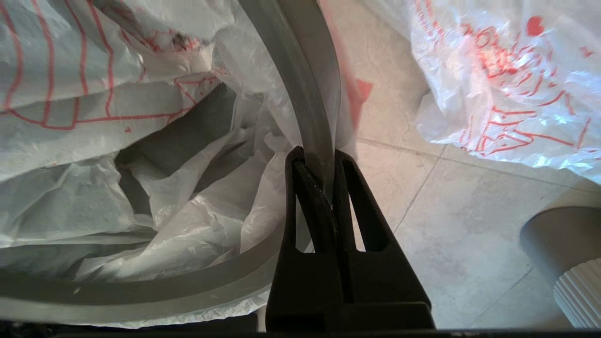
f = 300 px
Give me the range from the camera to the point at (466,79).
Maybe 27.8 centimeters.
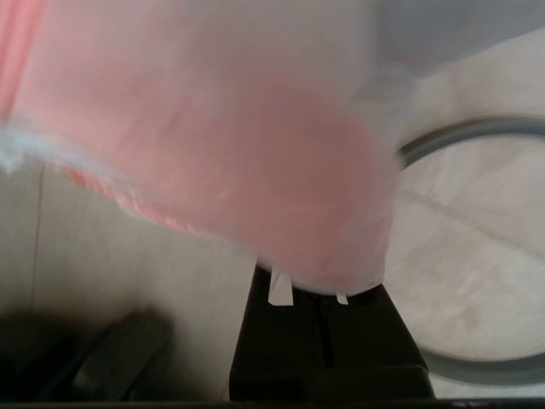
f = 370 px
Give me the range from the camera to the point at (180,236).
Maybe 39.2 centimeters.
